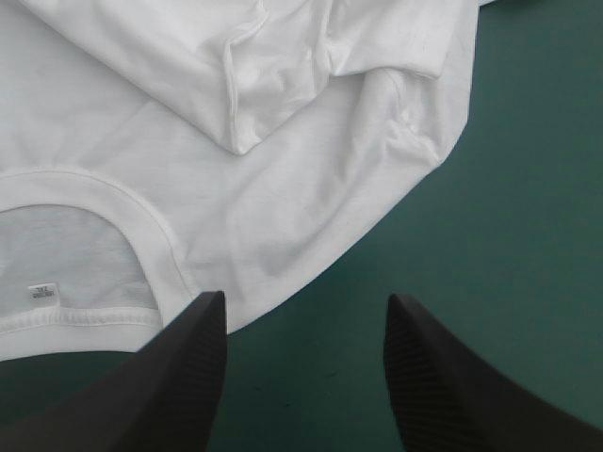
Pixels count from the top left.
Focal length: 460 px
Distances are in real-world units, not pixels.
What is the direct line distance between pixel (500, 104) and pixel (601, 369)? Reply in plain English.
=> Best guess: 166 mm.
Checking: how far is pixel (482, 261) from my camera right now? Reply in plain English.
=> Around 277 mm.
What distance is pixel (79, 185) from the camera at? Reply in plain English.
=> Depth: 277 mm.
